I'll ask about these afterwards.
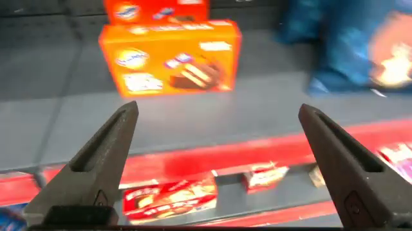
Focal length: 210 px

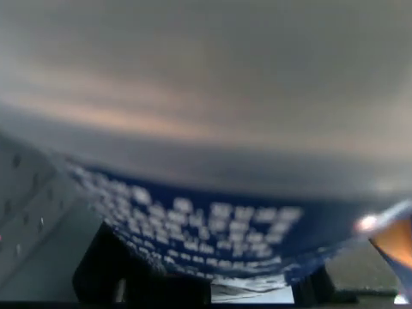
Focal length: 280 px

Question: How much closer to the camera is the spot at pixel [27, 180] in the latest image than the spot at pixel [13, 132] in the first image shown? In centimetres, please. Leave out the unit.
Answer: 9.5

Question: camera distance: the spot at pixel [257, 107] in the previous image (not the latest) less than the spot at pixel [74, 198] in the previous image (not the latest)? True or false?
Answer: false

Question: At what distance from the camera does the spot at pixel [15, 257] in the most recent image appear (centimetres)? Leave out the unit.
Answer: 21.5

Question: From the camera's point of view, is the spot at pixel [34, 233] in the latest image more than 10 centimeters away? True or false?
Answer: true

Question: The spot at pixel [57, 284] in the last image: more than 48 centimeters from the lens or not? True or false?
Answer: false

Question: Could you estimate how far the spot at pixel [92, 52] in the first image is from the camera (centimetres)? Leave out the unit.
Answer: 41.3

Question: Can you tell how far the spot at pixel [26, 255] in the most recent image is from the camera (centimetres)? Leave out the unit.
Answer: 22.1

